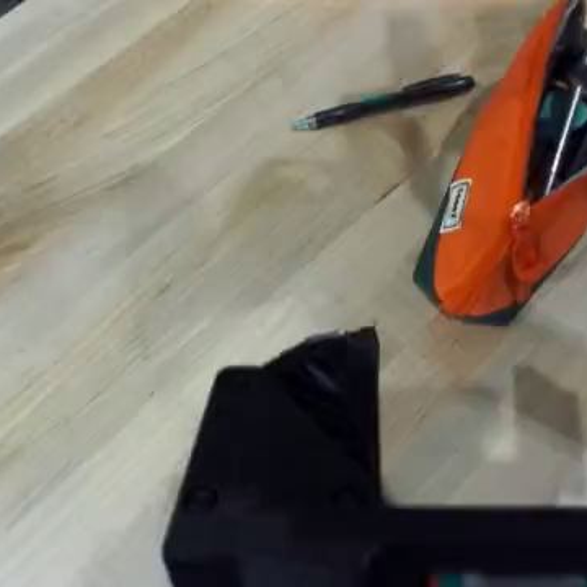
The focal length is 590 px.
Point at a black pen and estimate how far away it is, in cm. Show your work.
Location: (439, 88)
Endpoints: (293, 124), (473, 79)
Apparent span = √((473 − 293)² + (124 − 79)²) = 186 px
True span ≈ 14.4 cm
Depth = focal length × true span / apparent span = 590 × 14.4 / 186 = 45.7 cm
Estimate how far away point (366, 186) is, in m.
0.445
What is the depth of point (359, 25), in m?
0.480
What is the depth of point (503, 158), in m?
0.361
